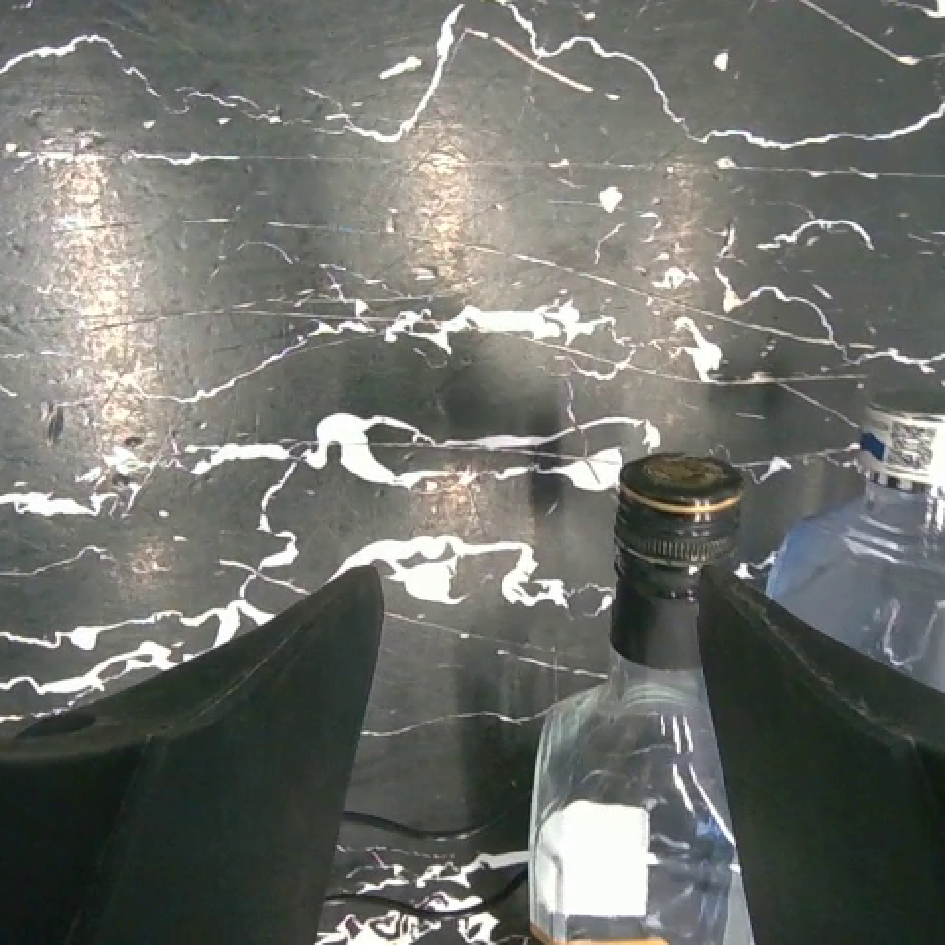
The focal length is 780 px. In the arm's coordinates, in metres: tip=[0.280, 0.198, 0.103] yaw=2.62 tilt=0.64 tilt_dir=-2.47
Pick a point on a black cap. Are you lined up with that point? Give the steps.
Black cap: at (676, 501)
Where the gripper would land, going straight down: (460, 470)
Error right in the picture: about 0.035 m
Error up in the picture: about 0.010 m (as if seen from straight overhead; perspective puts the point's pixel below the landing spot)
Picture right, in the arm's axes = (cos(yaw), sin(yaw)) = (cos(2.62), sin(2.62)) = (-0.867, 0.498)
Picture up, in the arm's axes = (-sin(yaw), cos(yaw)) = (-0.498, -0.867)
Move = error right * picture right + error up * picture up = 0.035 * (-0.867, 0.498) + 0.010 * (-0.498, -0.867) = (-0.035, 0.009) m
Goal = tip + move = (0.280, 0.198) + (-0.035, 0.009) = (0.245, 0.207) m
Distance to move = sqrt((-0.035)^2 + 0.009^2) = 0.036 m
Lined up (within 0.02 m)? 0.036 >= 0.02, so no
